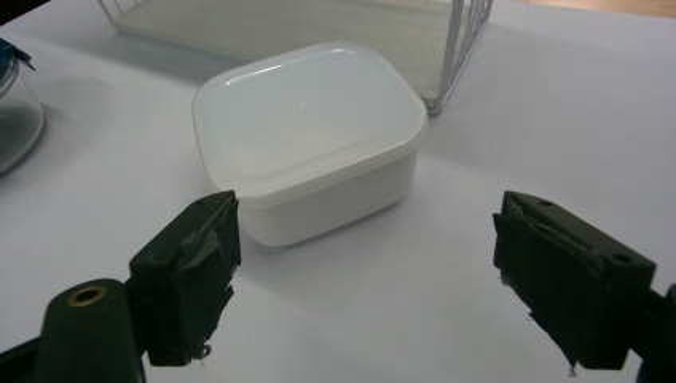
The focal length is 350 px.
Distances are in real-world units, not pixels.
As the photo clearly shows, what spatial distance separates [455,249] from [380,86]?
0.353 ft

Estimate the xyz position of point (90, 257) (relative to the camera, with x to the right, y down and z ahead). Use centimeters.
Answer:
(-16.6, 4.5, 23.1)

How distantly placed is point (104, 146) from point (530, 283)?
33.1 cm

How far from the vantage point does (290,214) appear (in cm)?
18.8

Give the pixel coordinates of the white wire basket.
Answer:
[458, 48]

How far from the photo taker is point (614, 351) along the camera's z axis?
66 millimetres

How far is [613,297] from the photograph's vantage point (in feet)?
0.207

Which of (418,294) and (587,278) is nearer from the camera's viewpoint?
(587,278)

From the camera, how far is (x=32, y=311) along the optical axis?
21.1 centimetres

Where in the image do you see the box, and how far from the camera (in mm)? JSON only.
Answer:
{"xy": [306, 136], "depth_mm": 186}

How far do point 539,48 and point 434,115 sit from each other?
0.441ft

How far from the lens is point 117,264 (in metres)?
0.226

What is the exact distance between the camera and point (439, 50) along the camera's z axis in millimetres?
306

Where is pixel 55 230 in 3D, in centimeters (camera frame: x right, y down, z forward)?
(-20.3, 2.8, 24.7)

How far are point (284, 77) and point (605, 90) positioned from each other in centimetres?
25.6

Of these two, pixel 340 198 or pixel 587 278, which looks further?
pixel 340 198

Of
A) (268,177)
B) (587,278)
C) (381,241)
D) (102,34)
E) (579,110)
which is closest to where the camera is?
(587,278)

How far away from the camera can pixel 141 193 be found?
0.260 m

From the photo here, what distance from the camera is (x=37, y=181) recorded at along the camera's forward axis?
277 mm
